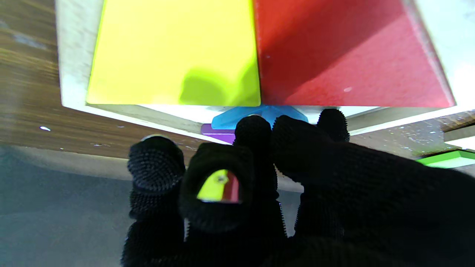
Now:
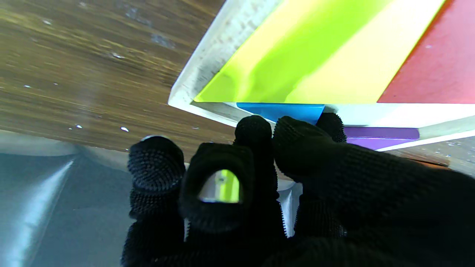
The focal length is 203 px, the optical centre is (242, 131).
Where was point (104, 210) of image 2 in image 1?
[39, 214]
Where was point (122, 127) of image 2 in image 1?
[42, 127]
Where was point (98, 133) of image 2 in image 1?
[19, 133]
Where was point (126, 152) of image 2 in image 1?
[63, 151]
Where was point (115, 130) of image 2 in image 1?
[36, 130]
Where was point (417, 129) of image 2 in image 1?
hidden
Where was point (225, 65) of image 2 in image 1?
[92, 69]
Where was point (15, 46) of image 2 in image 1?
out of view
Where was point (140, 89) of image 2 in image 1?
[36, 89]
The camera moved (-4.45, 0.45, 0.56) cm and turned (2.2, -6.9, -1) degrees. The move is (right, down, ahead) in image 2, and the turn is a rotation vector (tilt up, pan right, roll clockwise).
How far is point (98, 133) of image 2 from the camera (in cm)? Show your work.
In image 1: (19, 133)
Lens distortion: too large to triangulate
Depth ~ 23.3 cm
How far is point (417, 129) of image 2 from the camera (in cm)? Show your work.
In image 1: hidden, so can't triangulate
Depth ~ 13.6 cm
